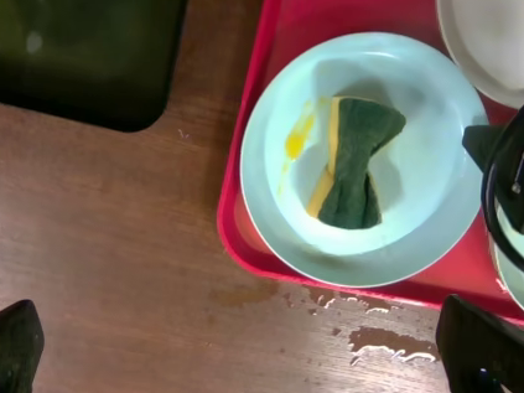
For the quickest grab of the sponge, should the gripper parked at the left or right edge of the picture be used?
right

If you cut the photo in half but wanted to keep the sponge, which half would you throw away, left or right?
left

